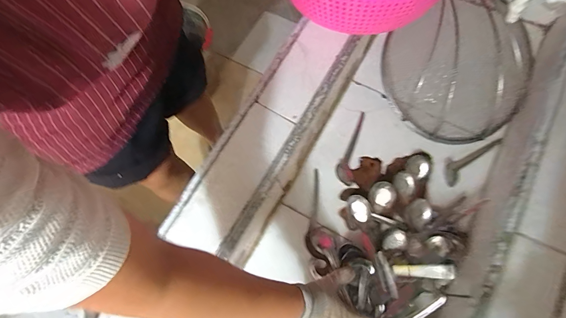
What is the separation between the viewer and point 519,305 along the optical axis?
0.391 meters

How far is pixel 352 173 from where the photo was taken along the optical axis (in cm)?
59.3

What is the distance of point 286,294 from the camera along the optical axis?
0.395 m

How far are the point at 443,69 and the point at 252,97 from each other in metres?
0.333

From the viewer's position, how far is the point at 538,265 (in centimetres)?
40.7

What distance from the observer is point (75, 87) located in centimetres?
24.8

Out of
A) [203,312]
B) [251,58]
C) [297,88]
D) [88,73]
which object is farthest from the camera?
[251,58]

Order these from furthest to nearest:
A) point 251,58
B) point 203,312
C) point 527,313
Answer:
1. point 251,58
2. point 527,313
3. point 203,312

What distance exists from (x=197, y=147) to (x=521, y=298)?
1.009 metres

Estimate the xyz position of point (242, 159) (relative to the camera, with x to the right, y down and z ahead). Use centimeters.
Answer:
(-6.6, 0.0, 51.0)

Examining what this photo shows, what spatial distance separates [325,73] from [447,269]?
36.0 cm

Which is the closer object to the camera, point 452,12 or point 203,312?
point 203,312

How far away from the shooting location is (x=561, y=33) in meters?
0.625

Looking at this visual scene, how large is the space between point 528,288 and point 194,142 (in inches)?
39.91

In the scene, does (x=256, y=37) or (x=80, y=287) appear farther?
(x=256, y=37)

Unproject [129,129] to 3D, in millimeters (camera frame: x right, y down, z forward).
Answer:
(-265, -51, 543)

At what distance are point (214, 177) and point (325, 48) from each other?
29.5 centimetres

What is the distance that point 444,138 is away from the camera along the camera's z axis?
0.600m

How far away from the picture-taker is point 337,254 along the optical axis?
0.532 metres

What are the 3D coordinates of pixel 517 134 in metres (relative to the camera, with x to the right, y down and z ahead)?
(0.452, -0.046, 0.605)

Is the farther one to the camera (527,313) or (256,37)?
(256,37)

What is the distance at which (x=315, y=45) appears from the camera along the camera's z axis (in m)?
0.556

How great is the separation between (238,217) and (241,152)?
105 mm
